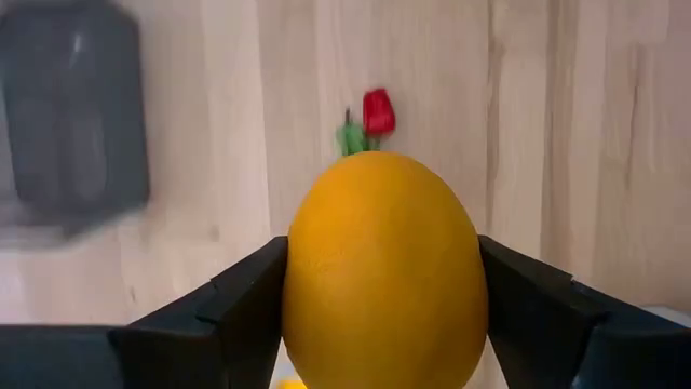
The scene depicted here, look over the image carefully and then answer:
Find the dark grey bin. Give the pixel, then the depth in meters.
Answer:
[70,113], 0.300 meters

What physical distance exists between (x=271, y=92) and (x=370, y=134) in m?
0.09

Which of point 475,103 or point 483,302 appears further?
point 475,103

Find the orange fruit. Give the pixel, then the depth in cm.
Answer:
(380, 270), 7.6 cm

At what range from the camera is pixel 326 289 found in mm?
77

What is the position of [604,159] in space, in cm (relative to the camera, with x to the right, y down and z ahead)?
(21.4, -3.2, 29.0)

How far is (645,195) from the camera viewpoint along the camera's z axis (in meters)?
0.29

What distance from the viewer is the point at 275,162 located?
30.0cm

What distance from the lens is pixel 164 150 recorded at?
302 millimetres

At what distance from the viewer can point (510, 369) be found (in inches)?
3.25

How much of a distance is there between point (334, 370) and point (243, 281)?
0.03 meters

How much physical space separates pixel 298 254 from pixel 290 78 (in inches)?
9.31

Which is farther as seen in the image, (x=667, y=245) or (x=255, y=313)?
(x=667, y=245)

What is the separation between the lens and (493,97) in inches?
11.31

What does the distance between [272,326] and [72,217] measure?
0.28 meters

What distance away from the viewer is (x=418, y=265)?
78mm

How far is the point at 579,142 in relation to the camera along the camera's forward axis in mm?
289

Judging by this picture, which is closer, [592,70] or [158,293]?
[592,70]

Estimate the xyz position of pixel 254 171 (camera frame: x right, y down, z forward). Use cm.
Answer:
(-8.1, -2.3, 30.2)
